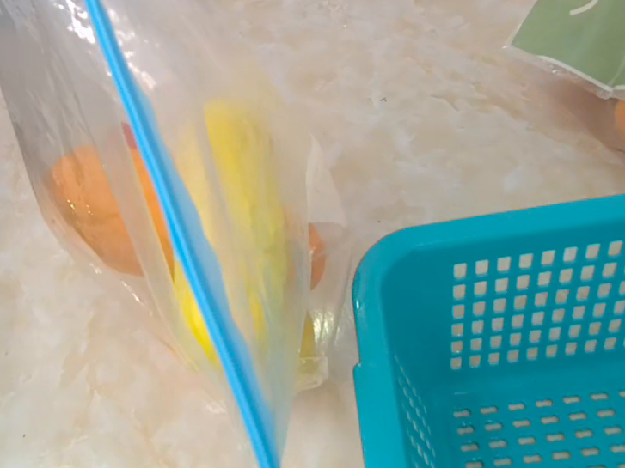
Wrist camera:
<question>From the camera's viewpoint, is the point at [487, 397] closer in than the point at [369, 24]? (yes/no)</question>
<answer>yes</answer>
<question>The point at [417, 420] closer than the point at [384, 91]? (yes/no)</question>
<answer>yes</answer>
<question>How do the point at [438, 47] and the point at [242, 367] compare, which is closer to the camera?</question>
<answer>the point at [242, 367]</answer>
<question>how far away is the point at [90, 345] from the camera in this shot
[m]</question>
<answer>~0.387 meters</answer>
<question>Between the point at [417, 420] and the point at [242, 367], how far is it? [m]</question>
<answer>~0.216 meters</answer>
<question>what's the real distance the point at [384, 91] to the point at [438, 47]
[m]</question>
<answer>~0.069 meters</answer>
